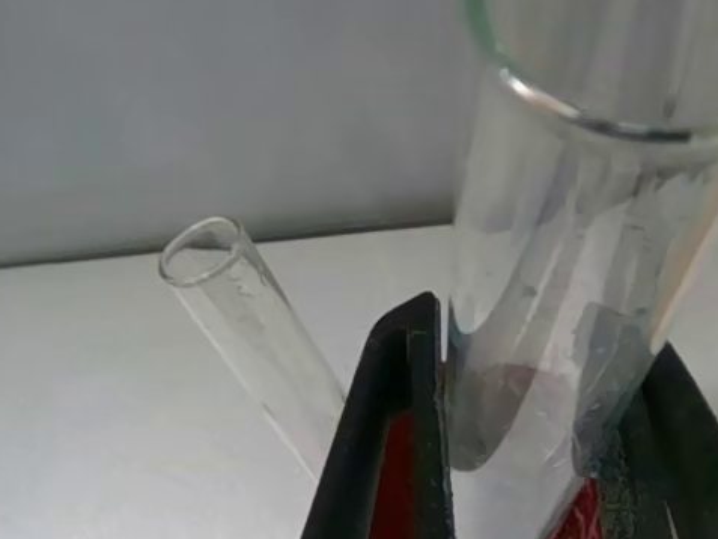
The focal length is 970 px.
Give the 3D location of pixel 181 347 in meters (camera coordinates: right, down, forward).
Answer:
(-0.068, 0.031, 0.381)

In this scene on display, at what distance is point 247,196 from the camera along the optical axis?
0.37 metres

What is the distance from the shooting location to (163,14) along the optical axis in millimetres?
293

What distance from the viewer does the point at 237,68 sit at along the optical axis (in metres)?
0.31

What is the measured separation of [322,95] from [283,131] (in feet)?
0.07

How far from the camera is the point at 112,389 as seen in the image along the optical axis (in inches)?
14.81

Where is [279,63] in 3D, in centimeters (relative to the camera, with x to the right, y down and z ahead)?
(-2.4, -6.3, 31.2)

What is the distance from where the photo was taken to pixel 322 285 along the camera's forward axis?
0.39m

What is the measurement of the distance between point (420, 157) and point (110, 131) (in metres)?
0.11

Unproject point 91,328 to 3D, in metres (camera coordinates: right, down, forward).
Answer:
(-0.105, 0.024, 0.391)

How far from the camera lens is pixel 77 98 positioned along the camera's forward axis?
323mm

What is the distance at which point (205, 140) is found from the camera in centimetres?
34.4

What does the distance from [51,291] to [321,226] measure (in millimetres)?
112

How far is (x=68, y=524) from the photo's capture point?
351 mm

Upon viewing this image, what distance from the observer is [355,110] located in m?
0.33
